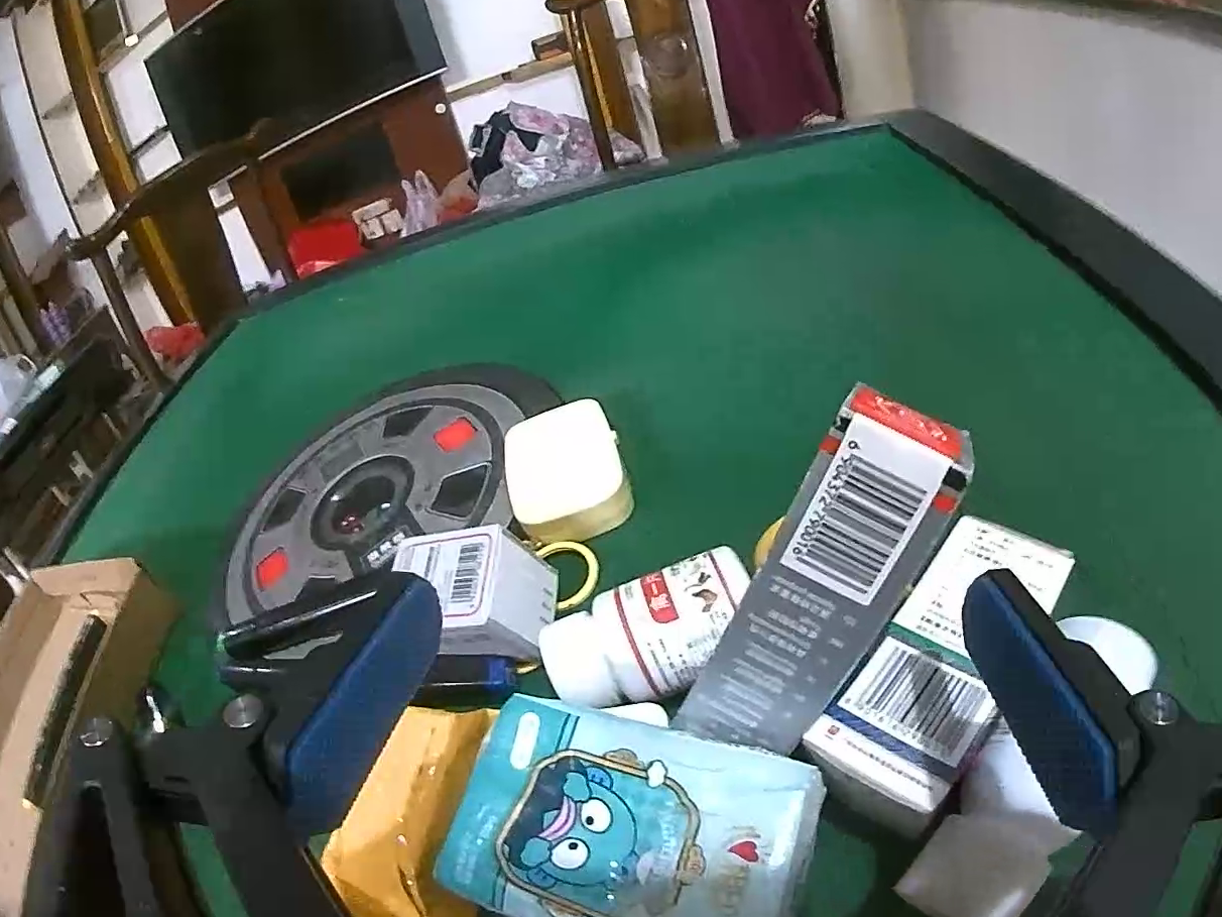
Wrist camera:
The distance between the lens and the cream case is 23.5cm.
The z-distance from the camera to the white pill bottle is 15.7cm.
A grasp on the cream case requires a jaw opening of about 4.6cm.
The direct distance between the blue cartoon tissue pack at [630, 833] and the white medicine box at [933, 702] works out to 6.9cm.
